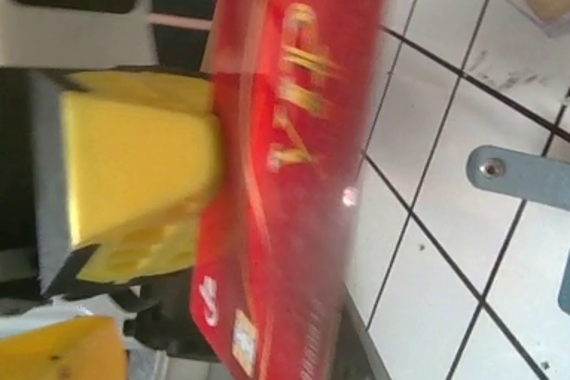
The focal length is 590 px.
[INFO] tool-frame move to the red card at 298,21 (millimetres): left: 9, then up: 45, then forward: 26
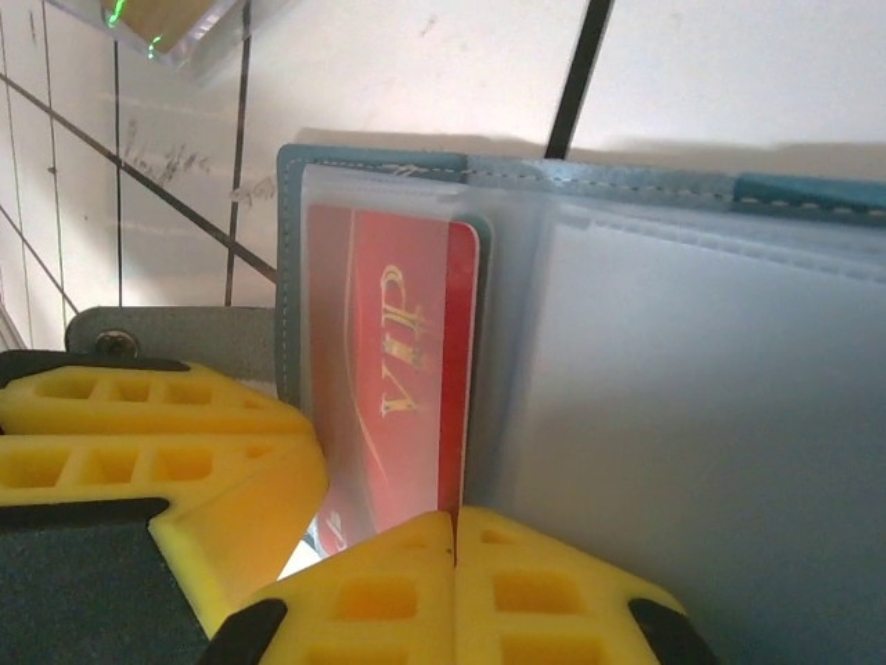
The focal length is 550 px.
[INFO] tool-frame move to the red card (millimetres): left: 11, then up: 38, then forward: 24
